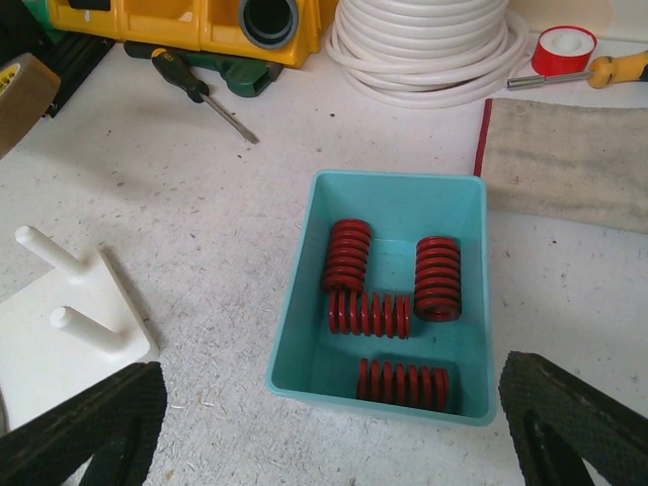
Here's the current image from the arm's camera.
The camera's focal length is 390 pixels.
Measured left/right from the fingertips, the smaller spring at x=358, y=316 sits 0.021 m right.
The arm brings its fingertips to the wider red spring at x=403, y=385 by translating the gripper 0.044 m right, 0.099 m down and 0.091 m forward.
Straight-line range from the fingertips to the teal box at x=314, y=367: 0.172 m.
